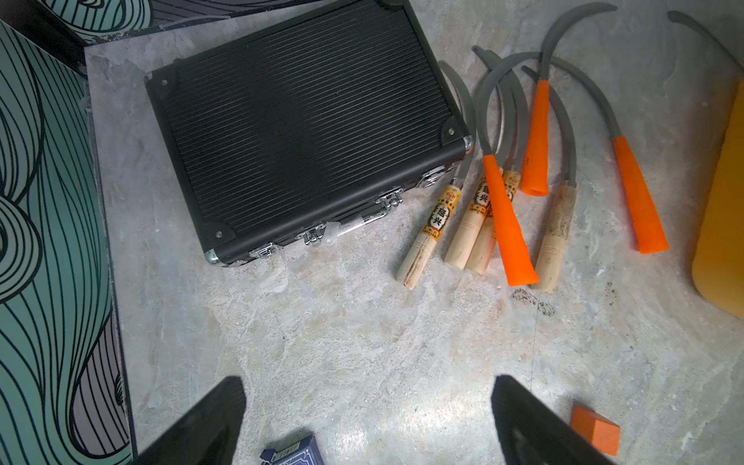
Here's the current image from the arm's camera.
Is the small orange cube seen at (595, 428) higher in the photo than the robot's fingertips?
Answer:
No
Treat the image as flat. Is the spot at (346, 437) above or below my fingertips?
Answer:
Below
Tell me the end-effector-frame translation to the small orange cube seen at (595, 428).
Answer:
Right 24.5 cm, then down 21.0 cm, then forward 10.0 cm
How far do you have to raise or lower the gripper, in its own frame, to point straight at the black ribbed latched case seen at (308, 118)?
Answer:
Up 6.8 cm
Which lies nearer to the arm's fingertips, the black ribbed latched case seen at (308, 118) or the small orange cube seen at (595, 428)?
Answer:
The black ribbed latched case
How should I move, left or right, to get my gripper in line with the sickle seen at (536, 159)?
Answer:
Right
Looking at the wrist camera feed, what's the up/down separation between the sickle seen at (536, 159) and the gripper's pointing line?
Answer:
Up 2.3 cm
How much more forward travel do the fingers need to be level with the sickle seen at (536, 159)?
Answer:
26.7 cm
